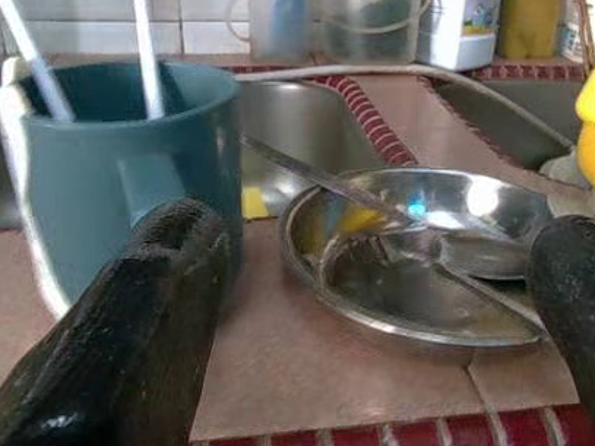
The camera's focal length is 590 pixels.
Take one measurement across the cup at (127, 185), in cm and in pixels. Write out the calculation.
Physical span ≈ 7.6 cm
Edges: (14, 189), (239, 183)
Apparent span = sqrt((239 - 14)^2 + (189 - 183)^2) = 225 px
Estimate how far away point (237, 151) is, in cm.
21.8
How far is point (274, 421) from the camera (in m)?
0.20
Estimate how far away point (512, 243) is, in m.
0.29
